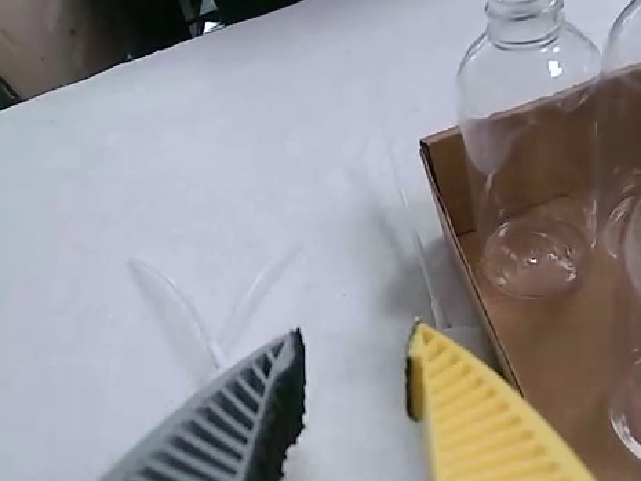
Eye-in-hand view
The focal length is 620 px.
1. At what distance from the camera does the spray top tubes at (x=179, y=309) appear in centimeters?
Around 27.8 cm
2. From where the camera stands, is the white tabletop at (x=109, y=150) or the spot at (x=547, y=386) closer?
The spot at (x=547, y=386)
3. How far is the standing bottles at (x=530, y=150) from me, looking through this camera in centimeters?
Around 18.5 cm
4. Let me know the depth of the spot at (x=565, y=283). (Unit: centimeters)
Around 22.4 cm
5. If you measured straight from the spot at (x=317, y=190) to the standing bottles at (x=530, y=150) with a ruler, what would you get in centimeters?
Around 13.2 cm
6. distance the spray top tubes at (x=179, y=309) and the spot at (x=418, y=454)
(Unit: centimeters)
Around 12.6 cm
